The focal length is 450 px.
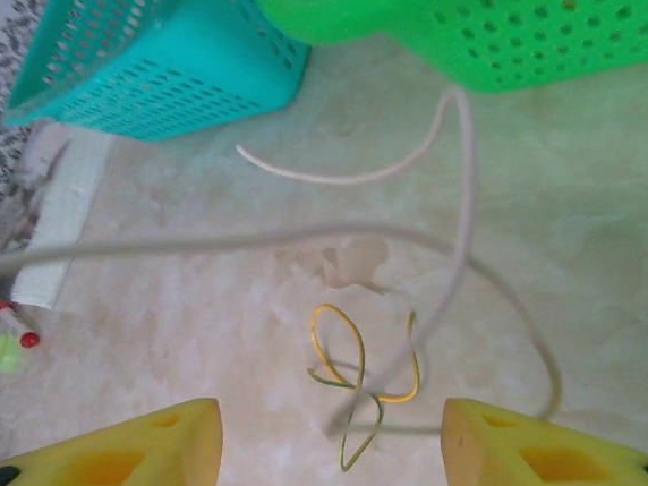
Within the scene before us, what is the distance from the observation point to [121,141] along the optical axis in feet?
1.52

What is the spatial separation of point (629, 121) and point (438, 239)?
79 millimetres

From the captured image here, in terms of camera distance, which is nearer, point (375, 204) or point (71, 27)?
point (375, 204)

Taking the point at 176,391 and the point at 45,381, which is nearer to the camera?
the point at 176,391

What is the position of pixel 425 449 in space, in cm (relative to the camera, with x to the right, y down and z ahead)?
(3.8, 7.7, 16.3)

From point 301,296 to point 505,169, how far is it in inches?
4.47

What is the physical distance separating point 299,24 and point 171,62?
0.383 ft

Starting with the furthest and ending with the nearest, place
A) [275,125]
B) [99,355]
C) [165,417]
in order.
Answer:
[99,355] > [275,125] > [165,417]

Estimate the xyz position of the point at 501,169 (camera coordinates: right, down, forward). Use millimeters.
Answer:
(72, -30, 179)

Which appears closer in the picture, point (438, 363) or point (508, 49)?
point (508, 49)

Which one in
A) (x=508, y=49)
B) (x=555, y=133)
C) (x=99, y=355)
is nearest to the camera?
(x=508, y=49)

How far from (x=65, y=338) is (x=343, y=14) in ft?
1.31

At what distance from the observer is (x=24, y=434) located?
1.291 ft

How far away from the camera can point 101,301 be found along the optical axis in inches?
14.83

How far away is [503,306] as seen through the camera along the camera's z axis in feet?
0.53

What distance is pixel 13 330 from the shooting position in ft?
1.48

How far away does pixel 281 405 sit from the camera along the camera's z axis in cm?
21.4

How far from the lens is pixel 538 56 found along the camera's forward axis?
5.95 inches

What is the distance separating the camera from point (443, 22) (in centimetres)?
13.4

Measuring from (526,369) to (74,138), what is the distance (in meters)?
0.46

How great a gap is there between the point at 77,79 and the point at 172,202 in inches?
5.02

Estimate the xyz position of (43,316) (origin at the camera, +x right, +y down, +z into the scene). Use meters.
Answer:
(-0.285, 0.075, 0.451)

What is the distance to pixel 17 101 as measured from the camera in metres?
0.35
